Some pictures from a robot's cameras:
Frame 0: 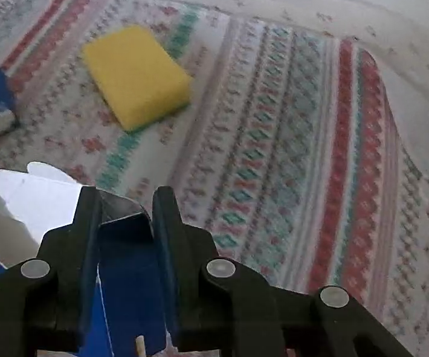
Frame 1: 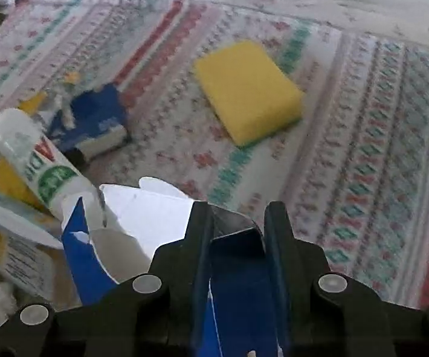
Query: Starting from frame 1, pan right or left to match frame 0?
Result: Right.
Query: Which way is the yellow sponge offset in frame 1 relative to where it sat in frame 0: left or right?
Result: Right.
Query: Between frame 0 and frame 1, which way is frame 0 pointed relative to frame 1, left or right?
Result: Right.
